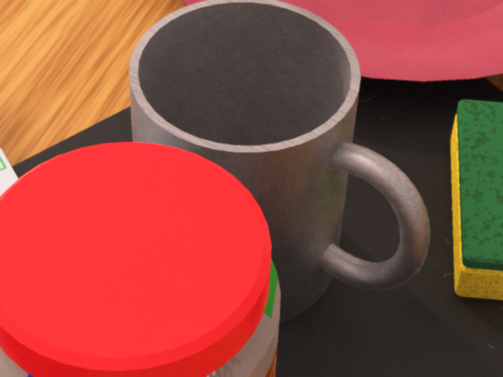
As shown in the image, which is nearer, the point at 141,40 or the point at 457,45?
the point at 141,40

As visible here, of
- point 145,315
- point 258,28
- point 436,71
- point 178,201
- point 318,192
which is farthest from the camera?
point 436,71

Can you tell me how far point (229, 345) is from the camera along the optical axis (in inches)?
10.55

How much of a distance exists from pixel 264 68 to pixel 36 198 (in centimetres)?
17.7

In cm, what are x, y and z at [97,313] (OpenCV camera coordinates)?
(-3.3, 2.7, 26.4)

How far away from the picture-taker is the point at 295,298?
0.440 meters

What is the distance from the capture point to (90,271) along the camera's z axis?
0.272m

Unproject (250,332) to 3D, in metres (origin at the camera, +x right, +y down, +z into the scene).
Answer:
(0.000, 0.033, 0.275)

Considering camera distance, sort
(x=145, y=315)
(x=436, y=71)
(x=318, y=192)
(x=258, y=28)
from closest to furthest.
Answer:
(x=145, y=315) → (x=318, y=192) → (x=258, y=28) → (x=436, y=71)

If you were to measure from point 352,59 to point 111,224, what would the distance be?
0.495 feet

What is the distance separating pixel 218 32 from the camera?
434mm

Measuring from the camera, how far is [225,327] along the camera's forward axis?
0.865 feet

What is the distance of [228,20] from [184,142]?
7.0 centimetres

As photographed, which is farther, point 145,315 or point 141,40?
point 141,40

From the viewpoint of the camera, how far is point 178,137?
37.9 cm

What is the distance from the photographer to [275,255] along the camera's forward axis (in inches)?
16.37

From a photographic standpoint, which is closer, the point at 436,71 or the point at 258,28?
the point at 258,28

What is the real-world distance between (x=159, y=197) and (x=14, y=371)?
52 millimetres

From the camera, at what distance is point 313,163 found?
39.0 cm

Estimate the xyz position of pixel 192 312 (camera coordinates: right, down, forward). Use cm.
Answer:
(-1.3, 2.7, 26.5)

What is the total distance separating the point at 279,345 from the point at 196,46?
4.42 inches

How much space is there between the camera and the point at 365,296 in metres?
0.456

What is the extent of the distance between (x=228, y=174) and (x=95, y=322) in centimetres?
5.3
